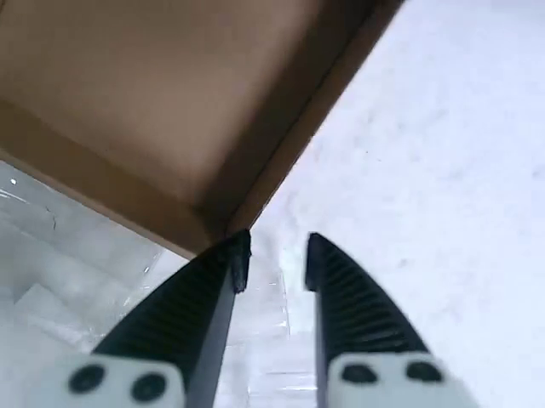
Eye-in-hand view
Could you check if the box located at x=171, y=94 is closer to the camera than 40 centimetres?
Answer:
Yep.
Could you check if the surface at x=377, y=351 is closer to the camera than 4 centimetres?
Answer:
Nope.
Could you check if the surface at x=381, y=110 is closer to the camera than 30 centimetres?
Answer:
Yep.
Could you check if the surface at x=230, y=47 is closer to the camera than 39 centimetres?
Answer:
Yep.
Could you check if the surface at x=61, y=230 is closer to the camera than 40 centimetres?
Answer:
Yep.
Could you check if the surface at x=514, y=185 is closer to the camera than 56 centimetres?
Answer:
Yep.
